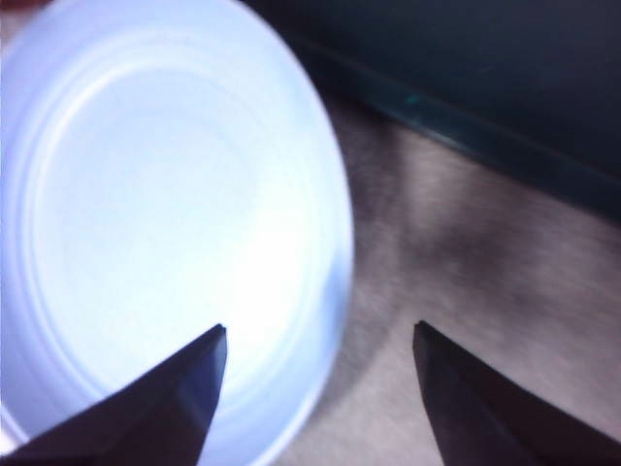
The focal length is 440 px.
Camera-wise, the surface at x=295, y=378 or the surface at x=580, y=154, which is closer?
the surface at x=580, y=154

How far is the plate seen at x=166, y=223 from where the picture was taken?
about 19.1 cm

